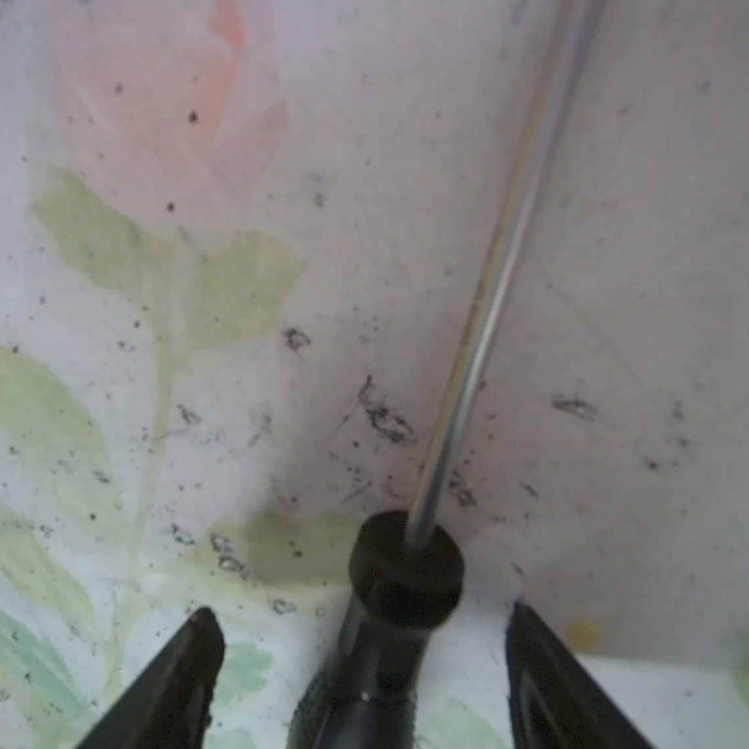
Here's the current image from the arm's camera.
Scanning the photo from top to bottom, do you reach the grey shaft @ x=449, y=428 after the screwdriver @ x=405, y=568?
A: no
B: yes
A
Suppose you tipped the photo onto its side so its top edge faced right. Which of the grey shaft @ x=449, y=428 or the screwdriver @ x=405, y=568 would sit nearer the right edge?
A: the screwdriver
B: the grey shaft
B
